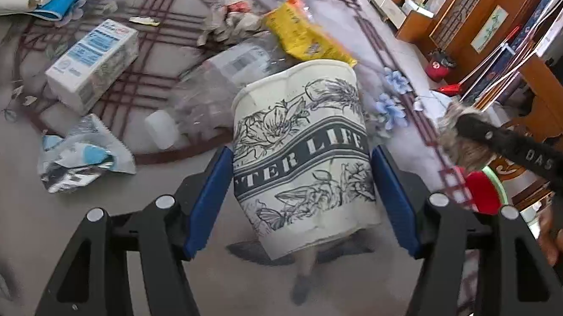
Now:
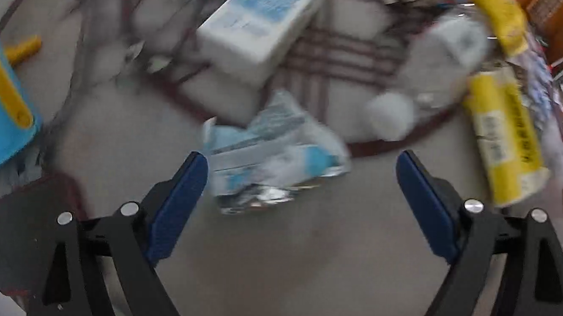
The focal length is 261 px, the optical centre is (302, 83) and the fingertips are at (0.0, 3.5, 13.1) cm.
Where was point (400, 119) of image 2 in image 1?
[166, 130]
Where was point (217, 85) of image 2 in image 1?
[60, 113]
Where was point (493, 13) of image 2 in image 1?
[282, 34]
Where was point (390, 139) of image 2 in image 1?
[164, 147]
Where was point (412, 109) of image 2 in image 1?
[179, 122]
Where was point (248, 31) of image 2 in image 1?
[70, 73]
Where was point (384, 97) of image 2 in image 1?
[154, 114]
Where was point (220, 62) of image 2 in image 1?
[61, 96]
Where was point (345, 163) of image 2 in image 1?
[125, 165]
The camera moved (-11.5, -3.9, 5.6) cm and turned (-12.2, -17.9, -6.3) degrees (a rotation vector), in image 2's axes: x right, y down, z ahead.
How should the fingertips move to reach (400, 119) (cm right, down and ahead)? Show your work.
In image 1: (166, 130)
Lens distortion: too large to triangulate
Estimated depth ≈ 16.0 cm
Right of the camera ≈ 6.3 cm
Down from the camera ≈ 2.4 cm
Offset = (right, down, depth) - fingertips = (6.3, 2.4, 16.0) - (0.0, 3.5, 13.1) = (6.3, -1.1, 2.9) cm
Between the fingers? no
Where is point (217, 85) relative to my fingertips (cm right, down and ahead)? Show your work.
In image 1: (60, 113)
Lens distortion: too large to triangulate
Estimated depth ≈ 18.5 cm
Right of the camera ≈ -6.3 cm
Down from the camera ≈ 0.2 cm
Offset = (right, down, depth) - fingertips = (-6.3, 0.2, 18.5) - (0.0, 3.5, 13.1) = (-6.3, -3.3, 5.4) cm
Between the fingers? no
